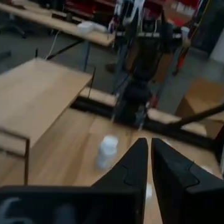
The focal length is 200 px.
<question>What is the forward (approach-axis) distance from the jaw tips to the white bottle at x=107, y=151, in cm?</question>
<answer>36.0</answer>
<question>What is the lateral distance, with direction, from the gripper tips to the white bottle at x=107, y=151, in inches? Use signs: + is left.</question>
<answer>+3.1</answer>
